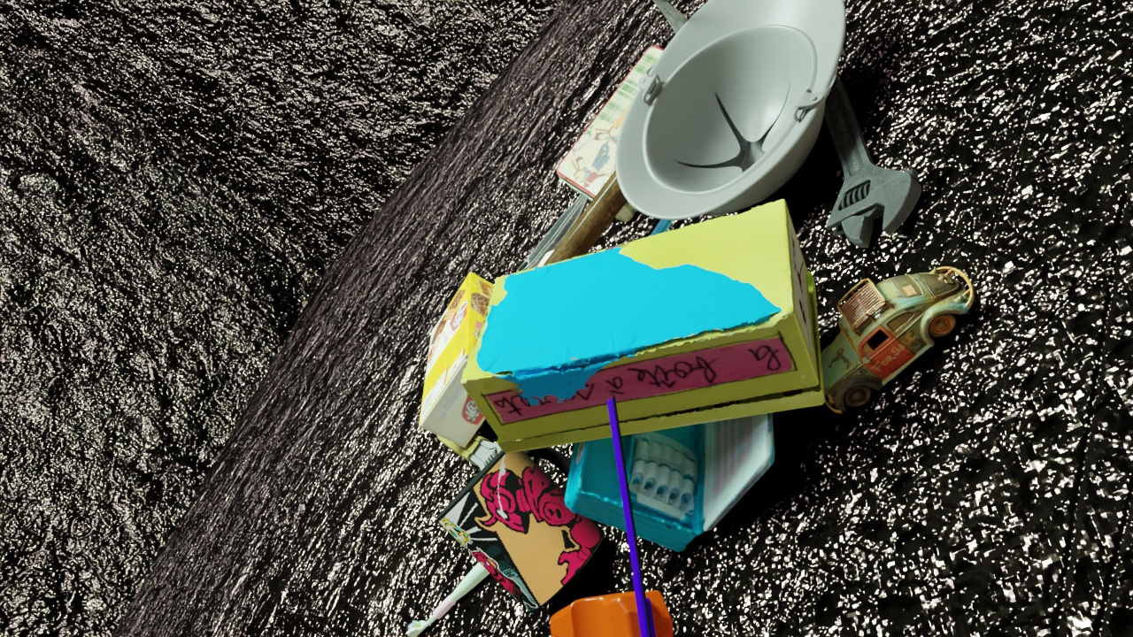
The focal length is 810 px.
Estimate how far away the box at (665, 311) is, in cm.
54.1
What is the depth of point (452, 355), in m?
0.96
